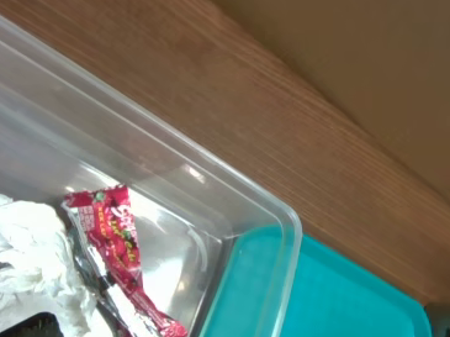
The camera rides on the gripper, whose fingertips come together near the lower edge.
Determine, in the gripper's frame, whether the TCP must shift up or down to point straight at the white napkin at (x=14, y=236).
down
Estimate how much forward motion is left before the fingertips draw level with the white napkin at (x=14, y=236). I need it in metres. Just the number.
0.157
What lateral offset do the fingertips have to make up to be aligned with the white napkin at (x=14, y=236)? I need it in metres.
left by 0.162
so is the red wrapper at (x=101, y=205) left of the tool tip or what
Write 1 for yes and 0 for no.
1
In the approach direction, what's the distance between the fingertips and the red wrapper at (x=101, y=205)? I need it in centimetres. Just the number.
19.0
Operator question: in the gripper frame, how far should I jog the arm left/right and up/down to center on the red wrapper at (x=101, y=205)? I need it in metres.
left by 0.113, then down by 0.065
